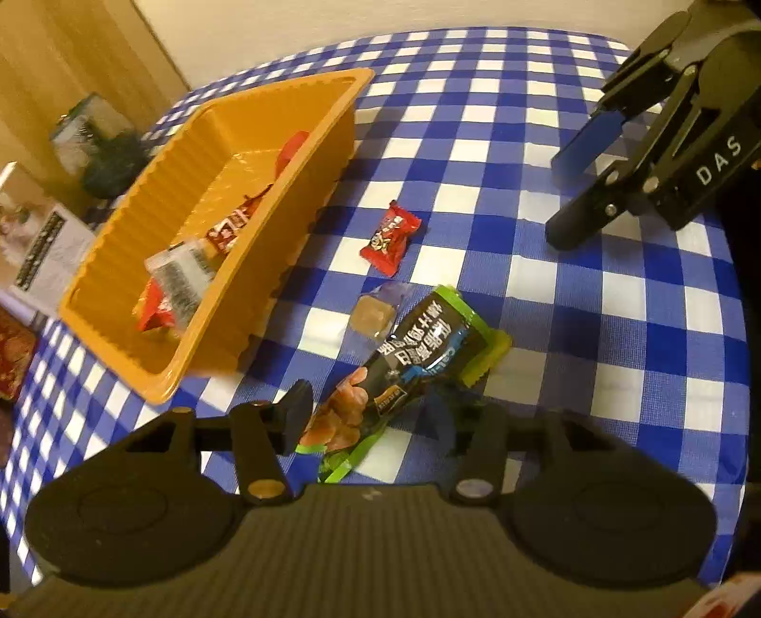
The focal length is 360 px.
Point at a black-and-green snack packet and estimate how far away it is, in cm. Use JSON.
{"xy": [442, 337], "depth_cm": 15.6}
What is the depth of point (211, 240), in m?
0.26
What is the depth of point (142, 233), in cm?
28.0
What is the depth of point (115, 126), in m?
0.39
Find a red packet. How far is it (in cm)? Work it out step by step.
Pixel: (386, 247)
Edges: (375, 266), (408, 212)
Span in pixels = sqrt((408 - 375)**2 + (266 - 212)**2) = 63 px
Real span ~ 3.8 cm
Distance from the camera = focal length * real span / span in pixels = 360 * 3.8 / 63 = 21.7 cm
